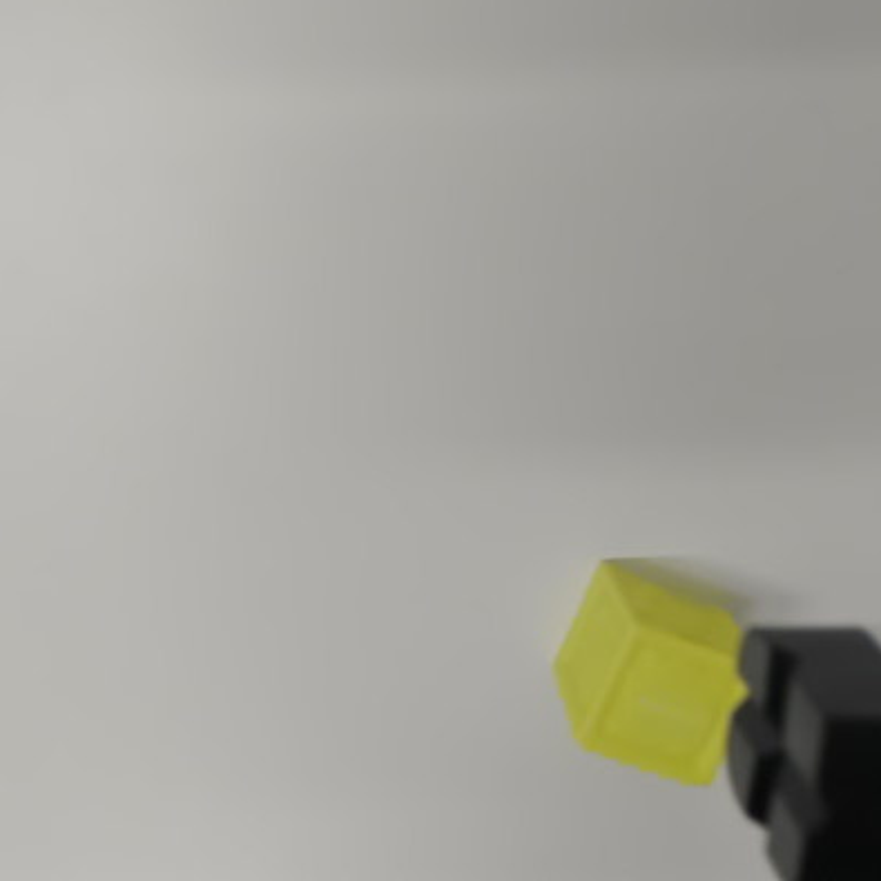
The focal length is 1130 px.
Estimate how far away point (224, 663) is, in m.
0.489
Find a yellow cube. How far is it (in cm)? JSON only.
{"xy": [650, 672], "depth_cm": 42.4}
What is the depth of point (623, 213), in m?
0.432
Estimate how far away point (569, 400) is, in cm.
45.3
